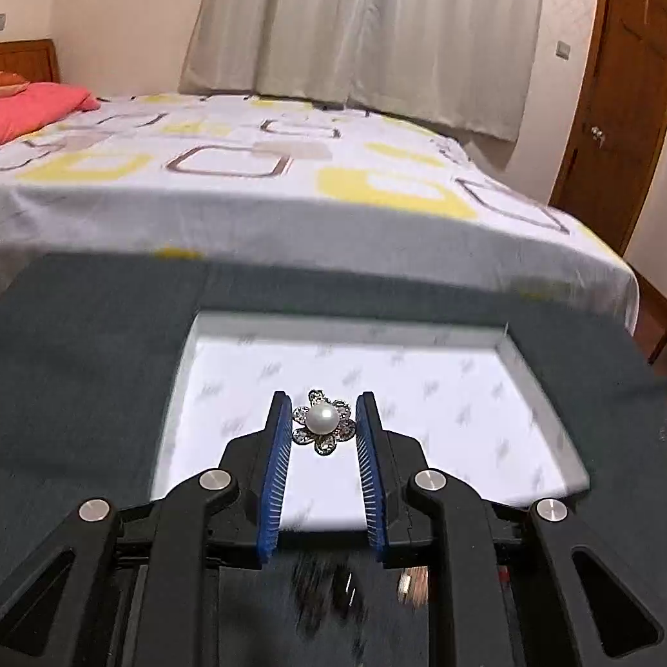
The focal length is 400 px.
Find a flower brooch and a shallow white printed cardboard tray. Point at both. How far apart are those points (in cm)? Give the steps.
Flower brooch: pixel (325, 421), depth ≈ 12.4 cm
Shallow white printed cardboard tray: pixel (458, 390), depth ≈ 36.0 cm
Difference in the image plane ≈ 13.4 cm
Depth difference = 36.0 − 12.4 = 23.6 cm
Total distance = √(difference in the image plane² + depth difference²) = √(13.4² + 23.6²) = 27.1 cm
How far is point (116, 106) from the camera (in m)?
1.312
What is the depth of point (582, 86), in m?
1.607
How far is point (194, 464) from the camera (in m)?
0.257
